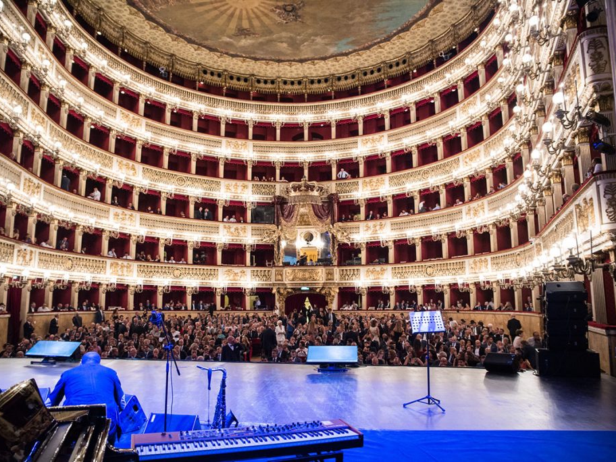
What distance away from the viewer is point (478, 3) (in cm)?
2796

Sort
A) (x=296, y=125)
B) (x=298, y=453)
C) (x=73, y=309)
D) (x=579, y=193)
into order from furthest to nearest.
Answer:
(x=296, y=125) → (x=73, y=309) → (x=579, y=193) → (x=298, y=453)

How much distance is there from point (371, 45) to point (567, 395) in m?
29.8

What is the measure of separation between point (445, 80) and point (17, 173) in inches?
988

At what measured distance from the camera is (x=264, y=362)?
45.1ft

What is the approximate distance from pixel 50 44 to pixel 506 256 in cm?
2606

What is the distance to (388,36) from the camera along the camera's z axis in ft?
106

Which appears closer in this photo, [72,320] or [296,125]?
[72,320]

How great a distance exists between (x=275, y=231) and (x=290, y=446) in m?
30.4

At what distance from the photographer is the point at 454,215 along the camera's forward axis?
2886 centimetres

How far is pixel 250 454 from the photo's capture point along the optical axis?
148 inches

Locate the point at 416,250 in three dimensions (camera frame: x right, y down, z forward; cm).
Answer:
(752, 138, 3177)

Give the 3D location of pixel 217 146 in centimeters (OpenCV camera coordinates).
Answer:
(-683, -634, 3487)

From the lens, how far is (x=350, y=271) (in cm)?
3266

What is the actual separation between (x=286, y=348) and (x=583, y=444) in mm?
10835

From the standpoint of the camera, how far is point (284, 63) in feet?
118

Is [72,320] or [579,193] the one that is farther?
[72,320]

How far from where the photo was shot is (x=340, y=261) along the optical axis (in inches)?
1390

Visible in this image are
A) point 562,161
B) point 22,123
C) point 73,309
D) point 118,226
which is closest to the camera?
point 562,161

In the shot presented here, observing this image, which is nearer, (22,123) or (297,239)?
(22,123)

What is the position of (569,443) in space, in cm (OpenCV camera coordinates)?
(335, 272, 584)

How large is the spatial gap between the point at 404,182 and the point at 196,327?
18.2m

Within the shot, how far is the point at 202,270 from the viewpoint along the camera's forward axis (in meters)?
32.4
